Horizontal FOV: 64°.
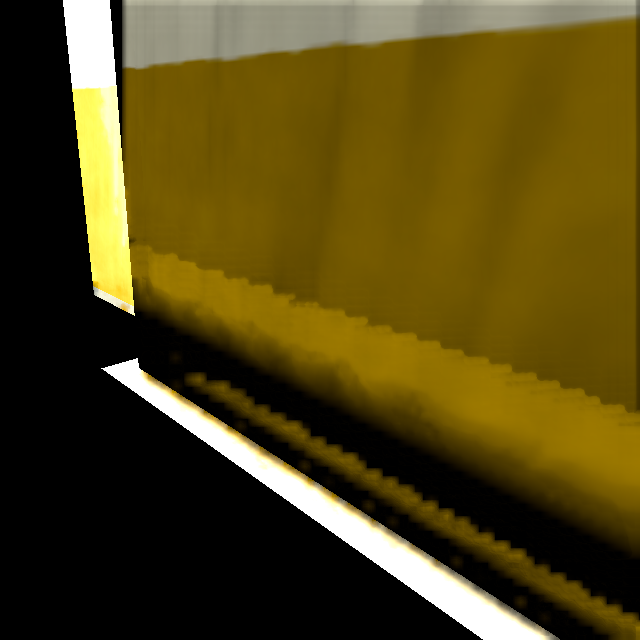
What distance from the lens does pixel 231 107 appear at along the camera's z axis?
1.194 m

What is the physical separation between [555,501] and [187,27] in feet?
4.260

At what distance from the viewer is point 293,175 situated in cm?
110.4

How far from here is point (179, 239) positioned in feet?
4.821

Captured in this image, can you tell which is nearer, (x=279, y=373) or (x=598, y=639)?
(x=598, y=639)

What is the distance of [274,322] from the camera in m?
1.256

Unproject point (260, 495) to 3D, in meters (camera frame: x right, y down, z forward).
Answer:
(-0.149, 0.441, 1.284)

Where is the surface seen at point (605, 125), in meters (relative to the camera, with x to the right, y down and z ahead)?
(0.384, -0.261, 0.687)

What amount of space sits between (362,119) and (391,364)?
18.66 inches

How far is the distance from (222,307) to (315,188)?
48.0cm

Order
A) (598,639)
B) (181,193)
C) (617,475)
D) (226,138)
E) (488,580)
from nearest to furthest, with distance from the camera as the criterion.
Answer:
(617,475) < (598,639) < (488,580) < (226,138) < (181,193)

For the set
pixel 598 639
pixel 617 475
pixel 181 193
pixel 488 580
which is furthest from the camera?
pixel 181 193

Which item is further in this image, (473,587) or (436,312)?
(473,587)

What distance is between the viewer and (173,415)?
1.543 m

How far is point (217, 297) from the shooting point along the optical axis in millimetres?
1401

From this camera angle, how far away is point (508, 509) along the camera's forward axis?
918 mm

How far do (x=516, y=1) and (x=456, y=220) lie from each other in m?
0.320

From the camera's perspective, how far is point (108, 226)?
2466 millimetres

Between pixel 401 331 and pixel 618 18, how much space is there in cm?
57.7

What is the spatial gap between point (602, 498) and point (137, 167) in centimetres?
144.4

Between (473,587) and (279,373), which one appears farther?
(279,373)

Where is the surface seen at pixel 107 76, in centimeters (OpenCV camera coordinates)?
(-90.2, -103.3, 217.0)

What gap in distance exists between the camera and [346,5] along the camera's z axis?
3.025 ft
